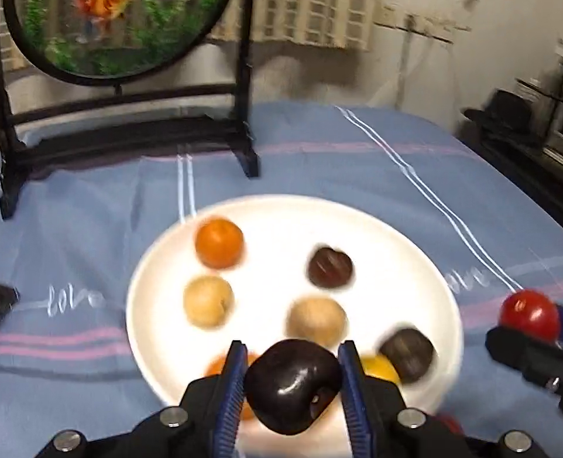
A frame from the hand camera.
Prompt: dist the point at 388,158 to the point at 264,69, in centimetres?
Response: 70.8 centimetres

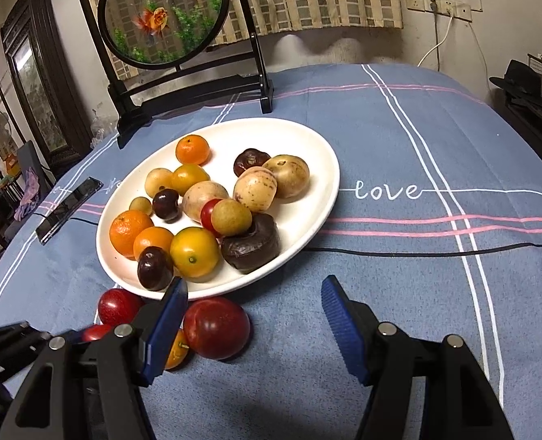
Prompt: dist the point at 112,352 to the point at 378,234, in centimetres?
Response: 18.6 centimetres

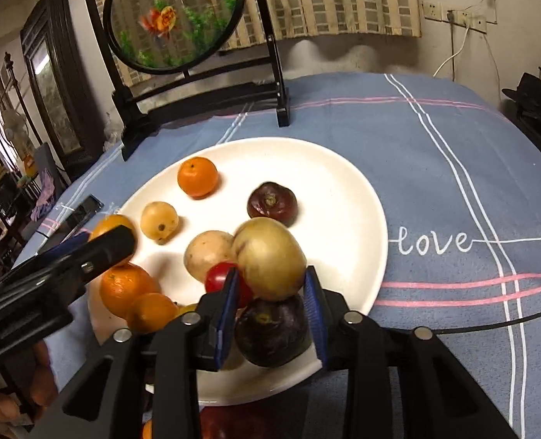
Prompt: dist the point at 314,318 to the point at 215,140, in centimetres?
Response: 34.2 centimetres

